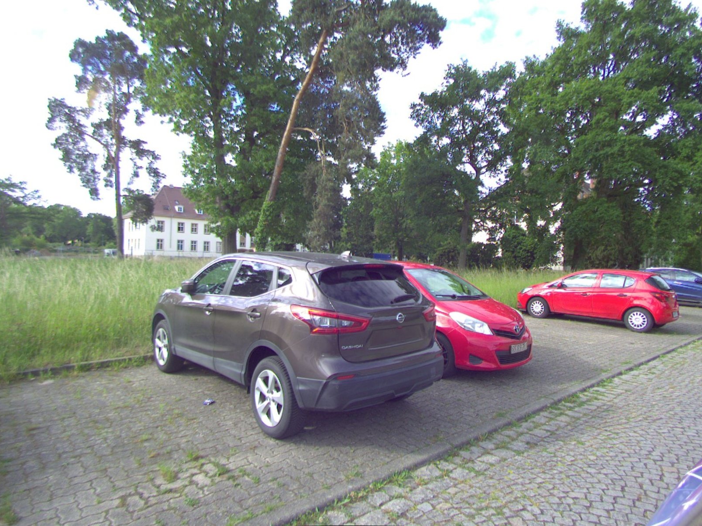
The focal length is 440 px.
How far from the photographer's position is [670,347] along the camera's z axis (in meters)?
8.47

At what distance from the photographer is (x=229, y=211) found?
31428mm

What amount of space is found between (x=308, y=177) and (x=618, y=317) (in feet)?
66.2

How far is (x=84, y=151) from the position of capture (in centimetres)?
4150

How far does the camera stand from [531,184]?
3197cm

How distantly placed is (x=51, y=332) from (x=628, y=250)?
60417mm

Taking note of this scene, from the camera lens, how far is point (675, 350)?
27.4ft

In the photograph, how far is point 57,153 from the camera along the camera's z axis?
131ft

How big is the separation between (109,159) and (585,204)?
44.1 metres

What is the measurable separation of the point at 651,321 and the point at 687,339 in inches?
39.6

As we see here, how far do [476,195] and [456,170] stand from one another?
2.29 metres

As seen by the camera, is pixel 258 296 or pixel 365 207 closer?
pixel 258 296

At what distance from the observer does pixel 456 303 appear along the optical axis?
5958 mm

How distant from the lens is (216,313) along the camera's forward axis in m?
4.60

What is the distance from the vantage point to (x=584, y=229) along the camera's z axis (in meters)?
36.6

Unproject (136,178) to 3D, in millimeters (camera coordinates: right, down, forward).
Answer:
(-21295, -8114, 43118)

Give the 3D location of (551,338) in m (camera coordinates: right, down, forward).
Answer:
(4.14, 1.51, 9.04)

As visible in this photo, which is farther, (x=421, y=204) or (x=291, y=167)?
(x=421, y=204)

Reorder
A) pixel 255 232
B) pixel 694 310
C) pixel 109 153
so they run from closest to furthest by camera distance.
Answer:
1. pixel 694 310
2. pixel 255 232
3. pixel 109 153

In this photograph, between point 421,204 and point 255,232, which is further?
point 421,204

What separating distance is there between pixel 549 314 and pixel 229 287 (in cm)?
1081

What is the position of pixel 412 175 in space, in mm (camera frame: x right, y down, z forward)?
(4618, -6333, 32485)

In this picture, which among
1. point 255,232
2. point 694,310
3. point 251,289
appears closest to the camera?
point 251,289
